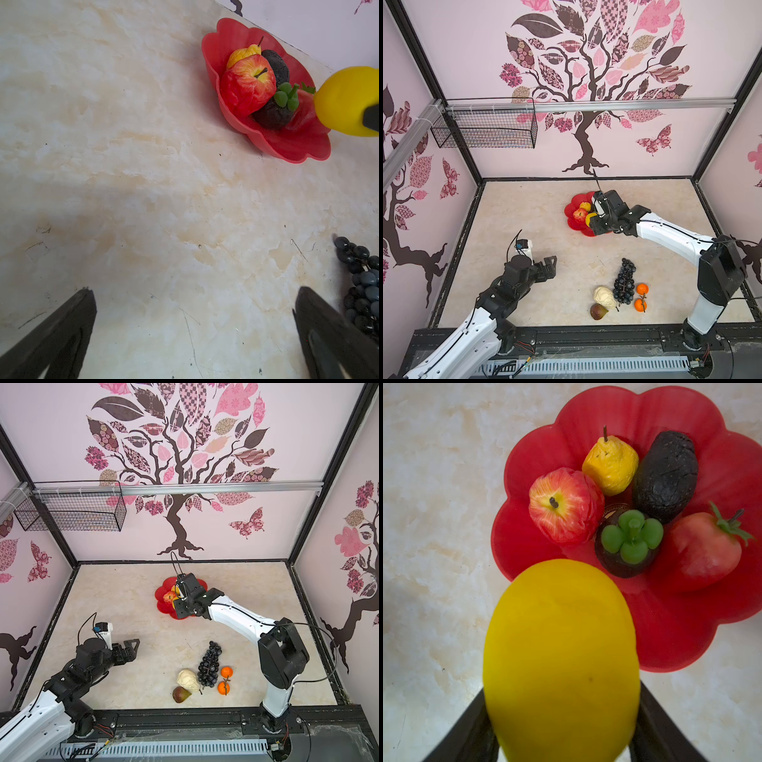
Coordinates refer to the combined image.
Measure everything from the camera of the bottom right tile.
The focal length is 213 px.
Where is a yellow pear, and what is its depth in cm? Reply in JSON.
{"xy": [611, 464], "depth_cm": 20.1}
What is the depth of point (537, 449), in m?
0.22
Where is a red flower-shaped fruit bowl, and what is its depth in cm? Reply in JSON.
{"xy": [728, 464], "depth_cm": 19.8}
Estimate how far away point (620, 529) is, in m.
0.18
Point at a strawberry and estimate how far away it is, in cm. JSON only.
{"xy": [704, 553], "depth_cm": 16.8}
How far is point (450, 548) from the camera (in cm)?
26.7
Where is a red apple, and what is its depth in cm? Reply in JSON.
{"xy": [565, 506], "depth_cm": 17.9}
